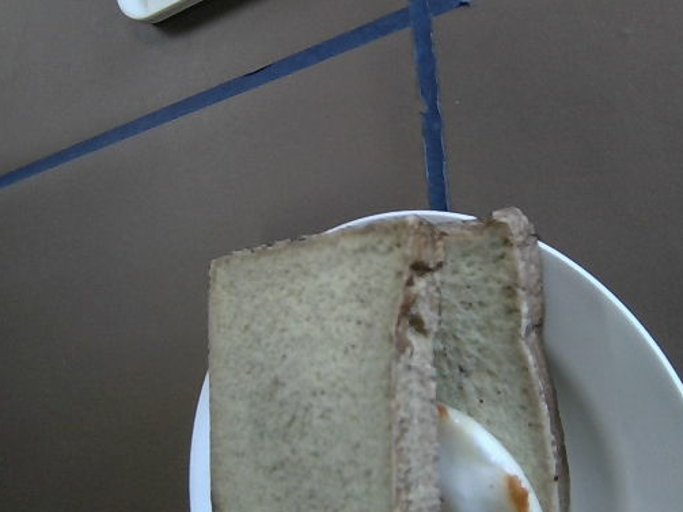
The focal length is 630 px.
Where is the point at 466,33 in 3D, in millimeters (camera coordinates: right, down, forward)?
(53, -94, 263)

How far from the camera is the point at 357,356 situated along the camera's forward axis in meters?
0.153

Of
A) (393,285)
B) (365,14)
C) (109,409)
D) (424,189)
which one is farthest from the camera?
(109,409)

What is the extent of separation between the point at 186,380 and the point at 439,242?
21.2 cm

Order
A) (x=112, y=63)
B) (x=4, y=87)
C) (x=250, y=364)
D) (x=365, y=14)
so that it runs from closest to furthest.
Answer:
(x=250, y=364)
(x=365, y=14)
(x=112, y=63)
(x=4, y=87)

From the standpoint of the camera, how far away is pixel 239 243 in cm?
31.9

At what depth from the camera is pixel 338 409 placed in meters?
0.156

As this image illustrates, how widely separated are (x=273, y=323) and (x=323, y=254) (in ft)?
0.088

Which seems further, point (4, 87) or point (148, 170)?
point (4, 87)

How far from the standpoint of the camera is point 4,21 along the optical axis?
0.483 metres

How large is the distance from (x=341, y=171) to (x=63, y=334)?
8.60 inches

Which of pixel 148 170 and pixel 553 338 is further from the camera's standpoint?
pixel 148 170

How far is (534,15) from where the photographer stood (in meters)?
0.247

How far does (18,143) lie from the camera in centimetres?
44.9

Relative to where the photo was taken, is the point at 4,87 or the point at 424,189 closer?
the point at 424,189

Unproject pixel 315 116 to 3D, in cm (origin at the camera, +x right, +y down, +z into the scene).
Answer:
(-1.3, -6.8, 30.2)

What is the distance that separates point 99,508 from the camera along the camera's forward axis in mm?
353

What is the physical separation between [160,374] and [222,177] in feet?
0.362

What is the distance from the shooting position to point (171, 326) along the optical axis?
1.110 ft

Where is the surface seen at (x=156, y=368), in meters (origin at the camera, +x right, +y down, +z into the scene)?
(-0.099, 0.061, 0.341)

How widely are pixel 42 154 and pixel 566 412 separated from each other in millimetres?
379

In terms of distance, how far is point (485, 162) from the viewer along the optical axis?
0.252 meters

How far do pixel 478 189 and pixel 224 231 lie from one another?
0.454 feet
